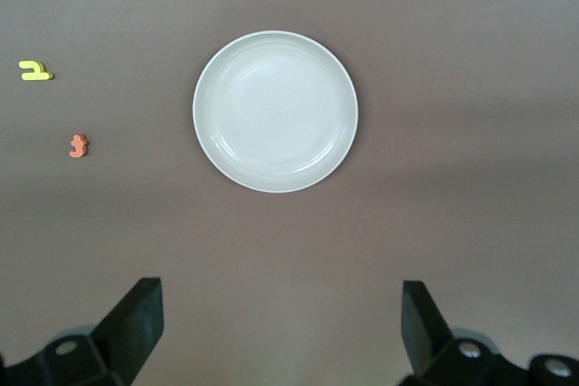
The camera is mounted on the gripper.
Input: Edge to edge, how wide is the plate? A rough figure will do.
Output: about 197 mm
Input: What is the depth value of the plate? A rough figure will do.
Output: about 504 mm
